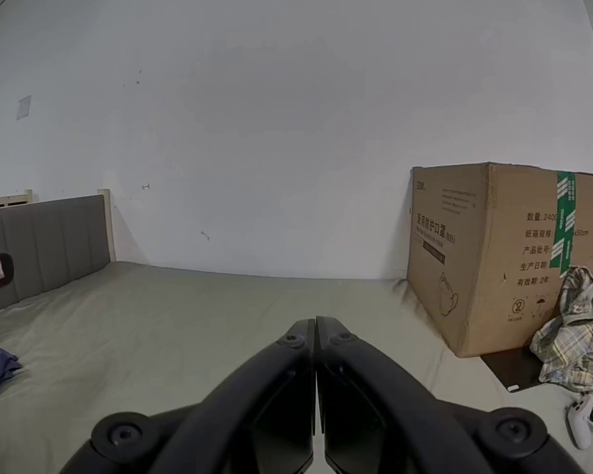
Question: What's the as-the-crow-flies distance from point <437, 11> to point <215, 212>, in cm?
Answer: 140.9 centimetres

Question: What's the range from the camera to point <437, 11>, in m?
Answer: 0.854 metres

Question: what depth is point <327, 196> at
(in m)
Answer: 1.130 metres

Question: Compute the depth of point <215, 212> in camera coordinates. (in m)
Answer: 1.207 metres

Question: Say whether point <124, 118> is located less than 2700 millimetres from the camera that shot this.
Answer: yes

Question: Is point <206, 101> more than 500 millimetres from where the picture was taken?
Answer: yes

